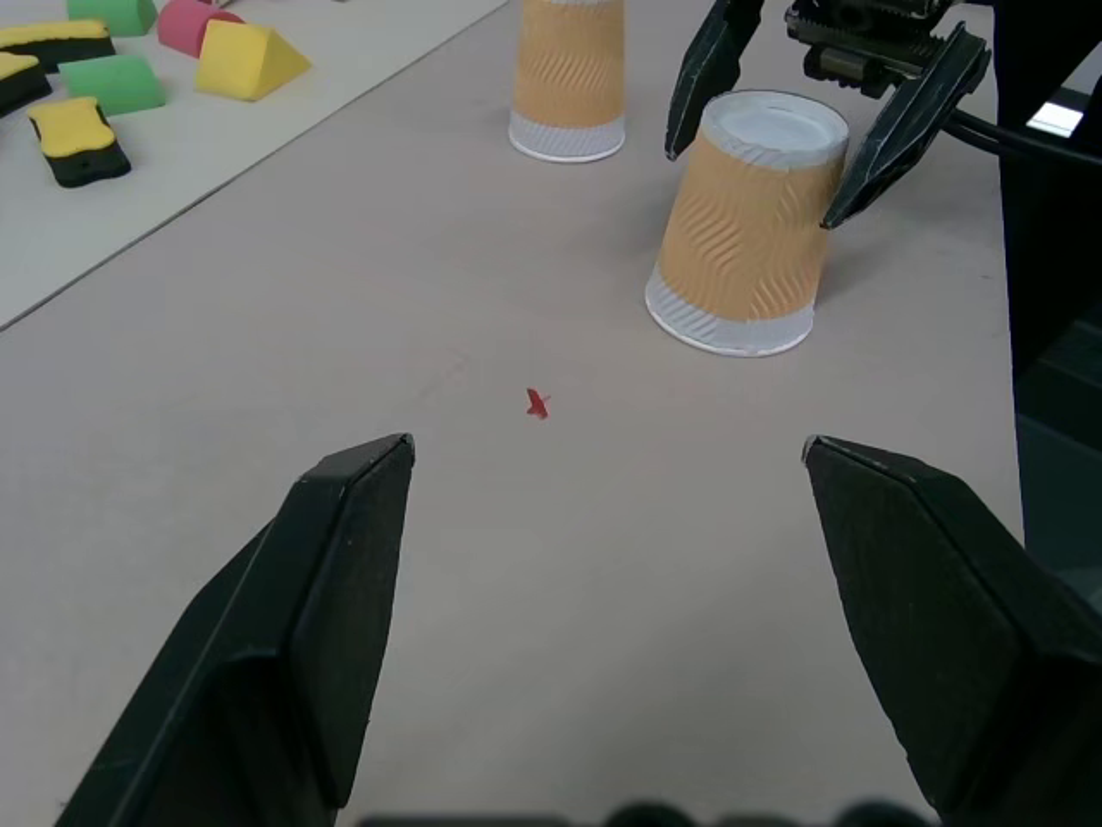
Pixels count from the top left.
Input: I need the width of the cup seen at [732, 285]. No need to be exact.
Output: Approx. 6 cm
